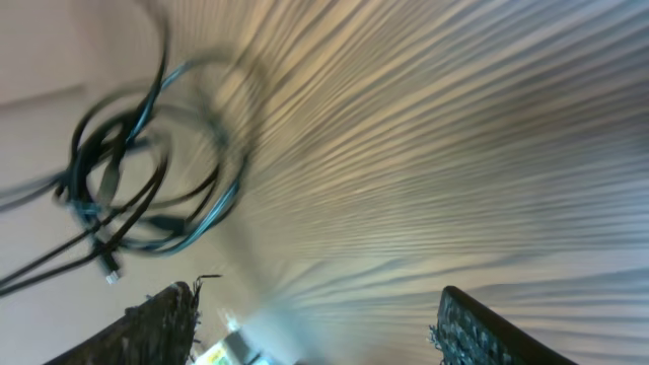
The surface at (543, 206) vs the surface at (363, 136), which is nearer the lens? The surface at (543, 206).
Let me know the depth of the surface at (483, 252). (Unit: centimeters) 14.6 cm.
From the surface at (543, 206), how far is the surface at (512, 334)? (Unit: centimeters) 7.0 cm.
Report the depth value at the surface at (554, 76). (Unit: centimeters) 9.6 cm.
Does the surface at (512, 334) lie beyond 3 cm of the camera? Yes.
